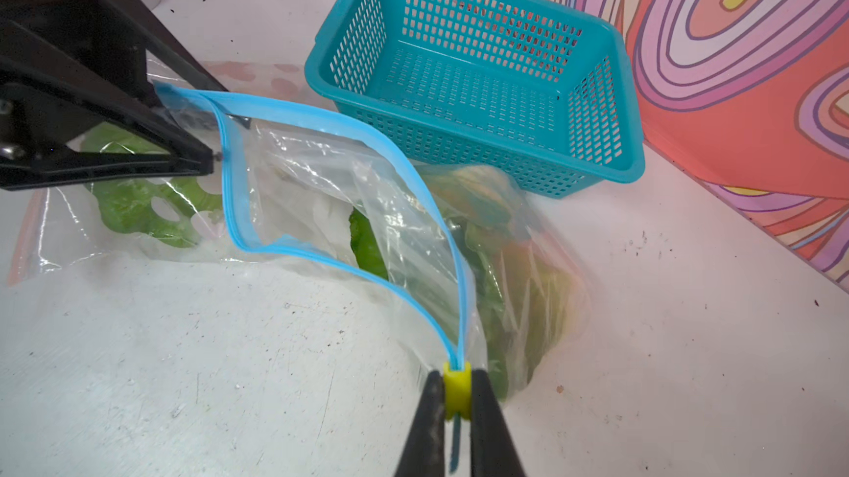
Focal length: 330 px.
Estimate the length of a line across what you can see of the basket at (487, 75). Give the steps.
Actual size ≈ 36.1 cm
Edge pixels: (321, 26), (641, 132)
Size in the image = √((641 - 321)² + (132 - 26)²) = 337 px
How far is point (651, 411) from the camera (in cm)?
33.5
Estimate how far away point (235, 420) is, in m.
0.261
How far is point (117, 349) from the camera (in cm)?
26.5
